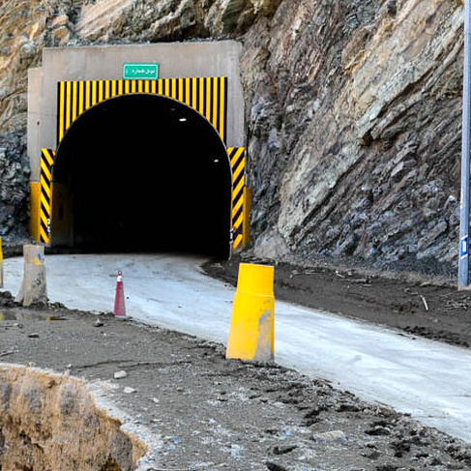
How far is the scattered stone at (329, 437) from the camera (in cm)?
523.4
